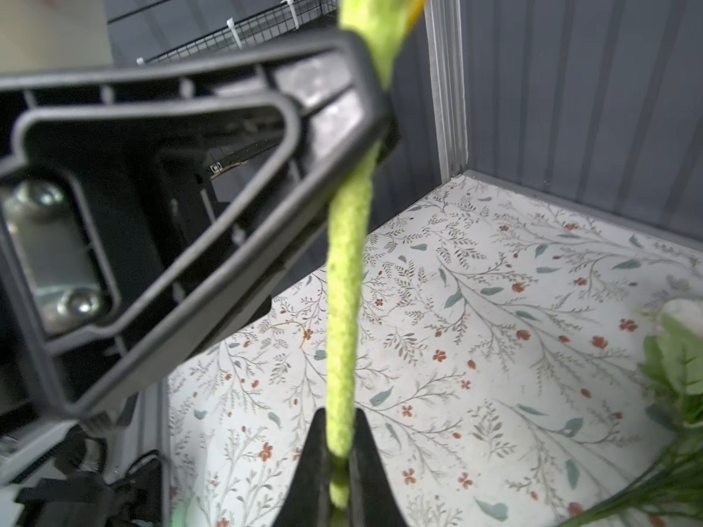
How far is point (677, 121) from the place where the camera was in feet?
1.175

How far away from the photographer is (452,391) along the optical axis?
355 millimetres

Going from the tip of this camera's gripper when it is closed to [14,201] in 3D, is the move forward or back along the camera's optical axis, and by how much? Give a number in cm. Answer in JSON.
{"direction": "back", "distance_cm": 4.6}

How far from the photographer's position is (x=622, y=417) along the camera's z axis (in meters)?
0.294

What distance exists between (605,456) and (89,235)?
398 mm

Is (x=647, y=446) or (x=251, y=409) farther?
(x=251, y=409)

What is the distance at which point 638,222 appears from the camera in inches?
17.81

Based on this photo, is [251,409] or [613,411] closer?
[613,411]

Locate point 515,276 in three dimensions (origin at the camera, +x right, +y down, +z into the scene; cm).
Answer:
(24.0, 1.7, 44.1)

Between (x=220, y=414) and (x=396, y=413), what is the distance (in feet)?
0.844

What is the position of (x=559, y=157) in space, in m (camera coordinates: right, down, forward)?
(0.346, -0.165, 0.499)

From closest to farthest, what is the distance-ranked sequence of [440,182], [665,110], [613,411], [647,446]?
[647,446], [613,411], [665,110], [440,182]

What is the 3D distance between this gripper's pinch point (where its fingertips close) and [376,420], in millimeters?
294

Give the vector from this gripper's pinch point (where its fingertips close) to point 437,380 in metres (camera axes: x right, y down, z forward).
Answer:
(0.108, 0.086, 0.273)

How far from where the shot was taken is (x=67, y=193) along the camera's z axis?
0.055 metres

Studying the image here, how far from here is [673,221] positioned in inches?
16.36

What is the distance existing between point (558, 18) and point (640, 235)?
0.984 ft

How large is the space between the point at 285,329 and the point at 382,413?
0.217 m

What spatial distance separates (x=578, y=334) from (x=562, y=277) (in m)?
0.086

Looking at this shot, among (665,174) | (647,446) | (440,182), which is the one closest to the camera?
(647,446)

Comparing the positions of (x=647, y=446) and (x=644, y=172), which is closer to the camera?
(x=647, y=446)

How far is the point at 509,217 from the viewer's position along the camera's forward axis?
1.732 ft

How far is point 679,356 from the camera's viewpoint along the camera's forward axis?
9.88 inches

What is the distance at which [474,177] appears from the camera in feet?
2.131

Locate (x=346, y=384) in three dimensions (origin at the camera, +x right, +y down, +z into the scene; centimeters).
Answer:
(-0.1, 2.4, 6.4)

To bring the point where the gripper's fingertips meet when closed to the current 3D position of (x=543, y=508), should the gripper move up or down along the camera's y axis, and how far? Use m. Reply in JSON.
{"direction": "down", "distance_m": 0.151}

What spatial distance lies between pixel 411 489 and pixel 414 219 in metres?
0.433
